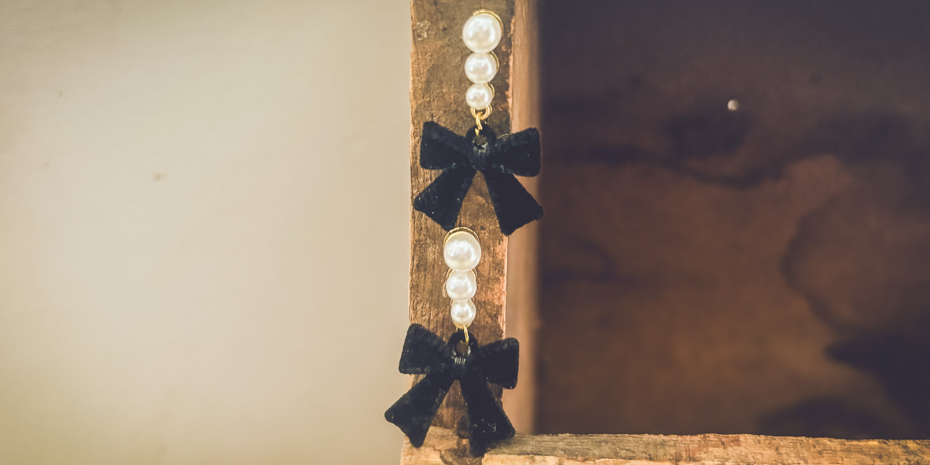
Query: Does the pearl strand at pixel (x=482, y=56) or pixel (x=18, y=42) sit farther from the camera?
Result: Pixel (x=18, y=42).
Query: The bow tail at pixel (x=484, y=415) or pixel (x=920, y=11): which one is farther away from the camera?
Result: Pixel (x=920, y=11).
Query: distance camera the earring at pixel (x=457, y=360)
Result: Approximately 0.117 metres.
Query: How far away from the viewer does pixel (x=385, y=88) sit?
Result: Approximately 0.161 metres.
Query: Checking: how far is pixel (x=289, y=72) from my camera right now?
Result: Approximately 0.161 metres.
